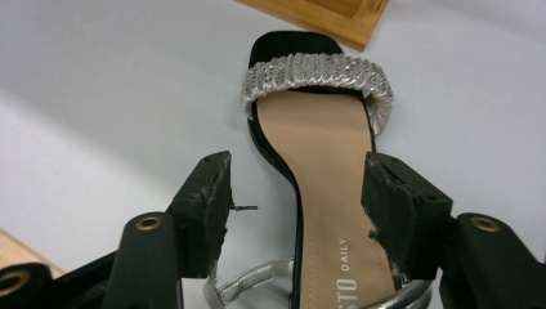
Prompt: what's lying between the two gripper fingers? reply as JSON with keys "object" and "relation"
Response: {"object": "sandal", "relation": "between the gripper fingers"}

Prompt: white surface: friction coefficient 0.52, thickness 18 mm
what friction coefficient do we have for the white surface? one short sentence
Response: The white surface's friction coefficient is 0.52.

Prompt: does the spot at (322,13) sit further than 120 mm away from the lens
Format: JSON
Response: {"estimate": true}

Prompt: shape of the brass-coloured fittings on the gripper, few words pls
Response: small round rings

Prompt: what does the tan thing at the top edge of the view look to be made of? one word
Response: wood

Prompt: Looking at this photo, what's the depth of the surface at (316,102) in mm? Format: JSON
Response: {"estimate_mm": 198}

